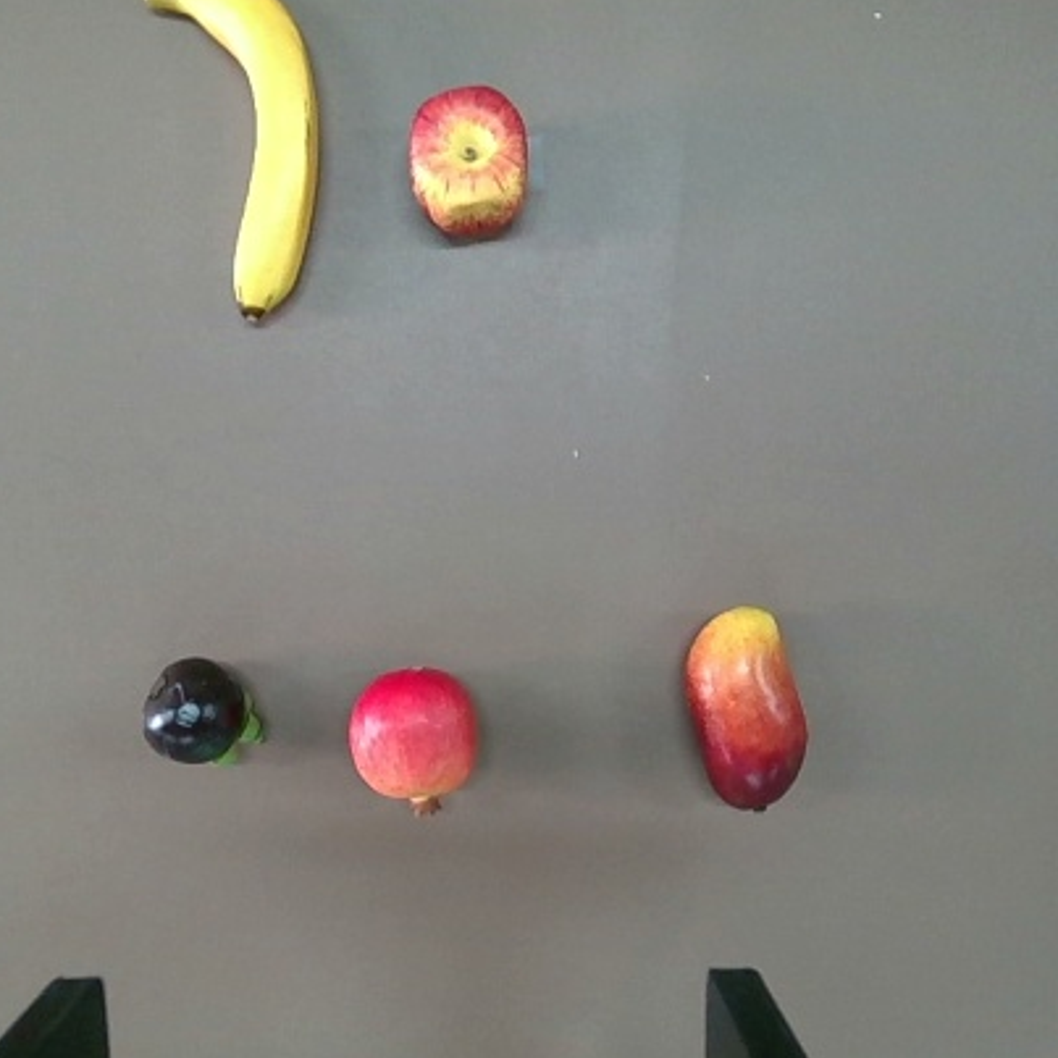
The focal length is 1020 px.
What's the minimum gripper opening that fits around the apple at x=465, y=129? In centimeters, please. Tell me briefly. Answer: Roughly 6.1cm.
How far from the camera would you say the apple at x=465, y=129 is? In centimeters, please. Tell me briefly. Answer: It's roughly 52.9cm from the lens.
